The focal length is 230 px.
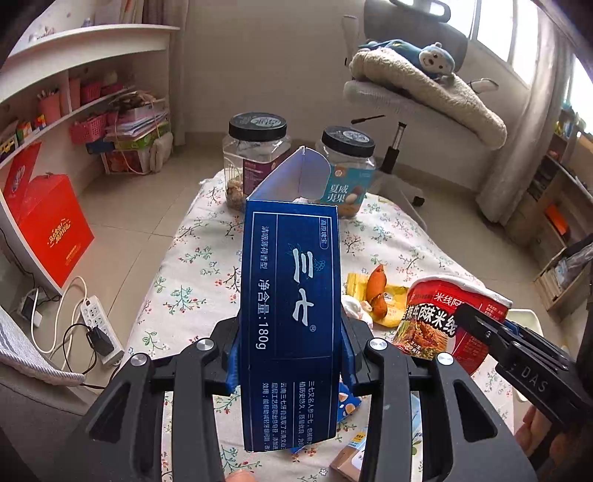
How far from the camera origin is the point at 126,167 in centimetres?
90.2

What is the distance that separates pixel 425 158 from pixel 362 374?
1472 millimetres

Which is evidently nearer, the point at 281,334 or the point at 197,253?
the point at 281,334

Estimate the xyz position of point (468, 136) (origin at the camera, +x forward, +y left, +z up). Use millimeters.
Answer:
(478, -533, 328)

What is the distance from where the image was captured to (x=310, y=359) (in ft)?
0.273

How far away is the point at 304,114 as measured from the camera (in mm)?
1068

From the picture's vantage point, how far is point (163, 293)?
0.892 feet

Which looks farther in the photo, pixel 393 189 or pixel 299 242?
pixel 393 189

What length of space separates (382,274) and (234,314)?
21.5 cm

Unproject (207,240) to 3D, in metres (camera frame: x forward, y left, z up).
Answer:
(0.354, 0.137, 0.008)

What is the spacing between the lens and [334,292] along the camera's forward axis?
3.54 inches

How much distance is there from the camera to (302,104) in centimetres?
103.1

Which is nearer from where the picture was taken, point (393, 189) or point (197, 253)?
point (197, 253)

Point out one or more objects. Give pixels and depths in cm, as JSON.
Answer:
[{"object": "tall blue box", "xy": [293, 297], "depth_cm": 8.6}]

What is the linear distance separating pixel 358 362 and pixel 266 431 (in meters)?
0.052

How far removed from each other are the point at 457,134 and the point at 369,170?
16.77 inches

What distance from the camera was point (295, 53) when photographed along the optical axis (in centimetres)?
82.5

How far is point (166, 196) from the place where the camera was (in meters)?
0.843
